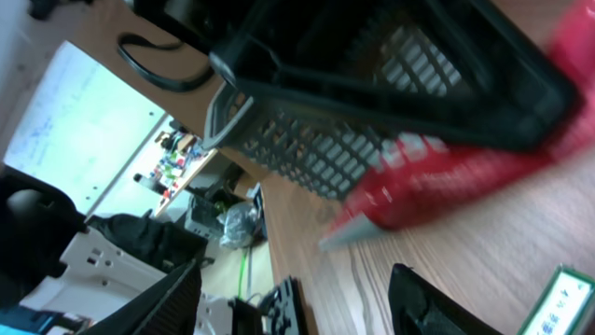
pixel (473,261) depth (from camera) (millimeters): 356
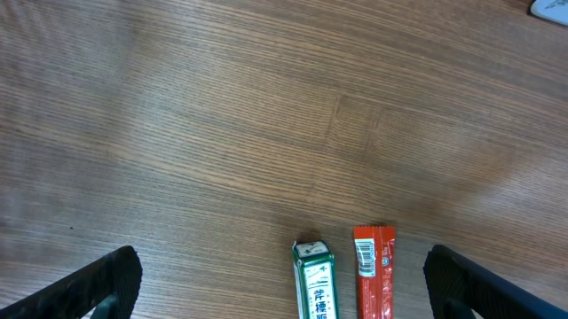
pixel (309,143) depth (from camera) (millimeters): 239
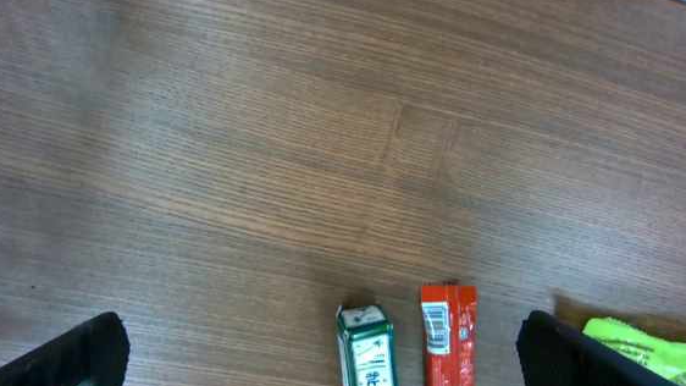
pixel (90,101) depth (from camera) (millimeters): 213
